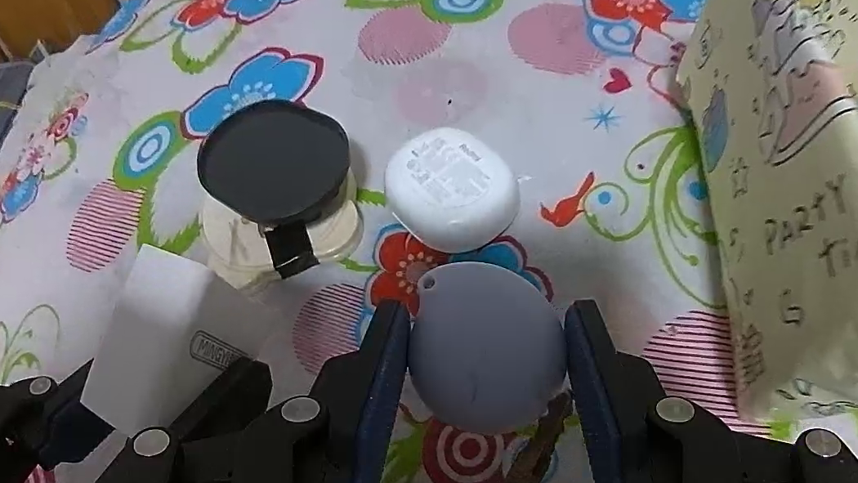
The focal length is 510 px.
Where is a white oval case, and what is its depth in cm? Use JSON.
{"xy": [452, 185], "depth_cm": 18.4}
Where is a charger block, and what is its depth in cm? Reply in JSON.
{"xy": [164, 315], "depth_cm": 9.4}
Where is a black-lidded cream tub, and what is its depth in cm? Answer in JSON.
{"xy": [274, 164], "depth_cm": 18.9}
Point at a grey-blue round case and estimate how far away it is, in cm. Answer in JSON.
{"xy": [487, 348], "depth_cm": 10.9}
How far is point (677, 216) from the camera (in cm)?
19.3
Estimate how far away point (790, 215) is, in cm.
11.4
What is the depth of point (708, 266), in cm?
18.0
